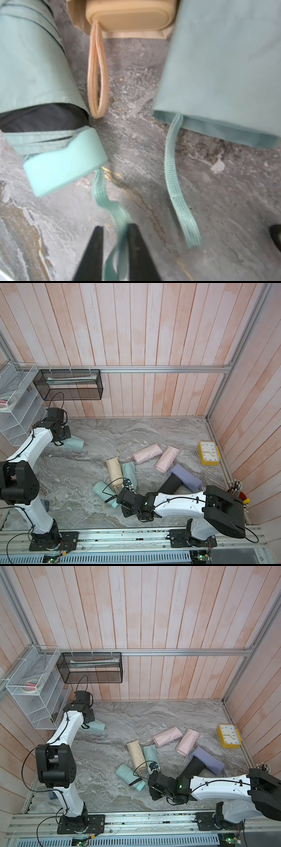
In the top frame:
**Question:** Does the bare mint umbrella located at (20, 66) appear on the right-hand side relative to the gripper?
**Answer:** No.

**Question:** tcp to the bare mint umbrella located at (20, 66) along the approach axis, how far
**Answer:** ~4.4 centimeters.

